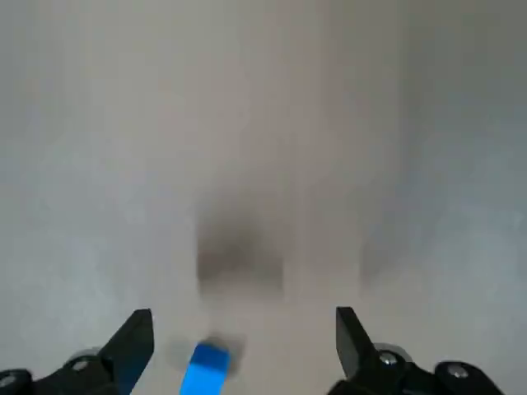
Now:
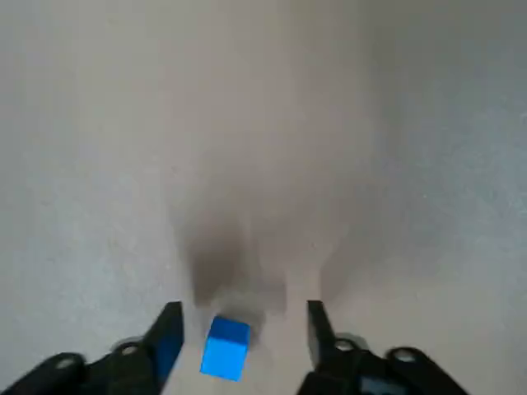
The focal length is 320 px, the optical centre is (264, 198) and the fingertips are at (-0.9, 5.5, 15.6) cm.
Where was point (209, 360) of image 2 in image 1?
[188, 386]
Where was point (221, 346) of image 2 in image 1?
[201, 373]
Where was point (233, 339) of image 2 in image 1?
[213, 366]
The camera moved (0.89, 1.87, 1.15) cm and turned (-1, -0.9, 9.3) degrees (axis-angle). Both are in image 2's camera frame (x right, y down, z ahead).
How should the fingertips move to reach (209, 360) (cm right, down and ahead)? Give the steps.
Match in image 1: (188, 386)
Lens distortion: small
With the camera's turn undone = (188, 386) rotated by (1, 0.9, -9.3) degrees = (224, 387)
Disparity in y = 387 - 360 = 27 px
Pixels from centre = 387 - 198 = 189 px
Depth = (focal length * move down - pixels from centre * move ahead) / disparity = (320 * 1.87 - 189 * 1.15) / 27 = (598.4 - 217.35) / 27 = 381.05 / 27 = 14.1 cm
Right of the camera = (x - centre x) * depth / focal length = (209 - 264) * 14.1 / 320 = -2.4 cm
Down from the camera = (y - centre y) * depth / focal length = (360 - 198) * 14.1 / 320 = 7.1 cm
From the fingertips = (right, down, depth) - fingertips = (-2.4, 7.1, 14.1) - (-0.9, 5.5, 15.6) = (-1.5, 1.6, -1.5) cm
Between the fingers? maybe
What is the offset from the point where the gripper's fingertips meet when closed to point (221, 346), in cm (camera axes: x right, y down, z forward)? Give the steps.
Match in image 1: (201, 373)
Lens distortion: small
With the camera's turn undone = (201, 373) rotated by (1, 0.9, -9.3) degrees = (235, 373)
Disparity in y = 373 - 346 = 27 px
Pixels from centre = 373 - 198 = 175 px
Depth = (focal length * move down - pixels from centre * move ahead) / disparity = (320 * 1.87 - 175 * 1.15) / 27 = (598.4 - 201.25) / 27 = 397.15 / 27 = 14.7 cm
Right of the camera = (x - centre x) * depth / focal length = (221 - 264) * 14.7 / 320 = -2.0 cm
Down from the camera = (y - centre y) * depth / focal length = (346 - 198) * 14.7 / 320 = 6.8 cm
From the fingertips = (right, down, depth) - fingertips = (-2.0, 6.8, 14.7) - (-0.9, 5.5, 15.6) = (-1.1, 1.3, -0.9) cm
Between the fingers? maybe
